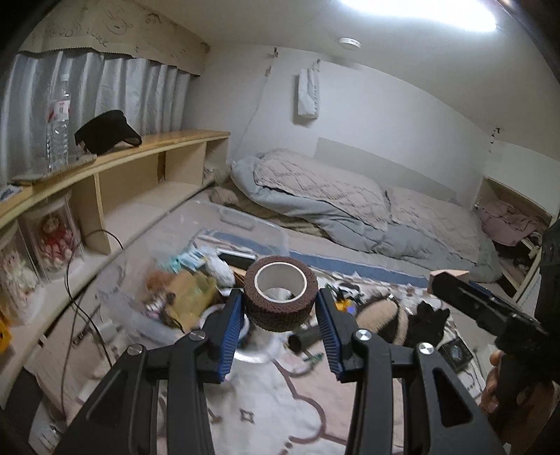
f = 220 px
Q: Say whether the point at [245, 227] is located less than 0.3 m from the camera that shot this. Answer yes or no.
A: No.
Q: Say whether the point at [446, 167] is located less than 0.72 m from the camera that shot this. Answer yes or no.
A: No.
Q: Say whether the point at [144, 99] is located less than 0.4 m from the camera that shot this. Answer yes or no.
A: No.
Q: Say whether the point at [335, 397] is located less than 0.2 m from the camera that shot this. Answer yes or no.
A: No.
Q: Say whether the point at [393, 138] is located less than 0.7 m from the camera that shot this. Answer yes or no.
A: No.
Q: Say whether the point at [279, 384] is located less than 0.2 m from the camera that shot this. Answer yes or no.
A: No.
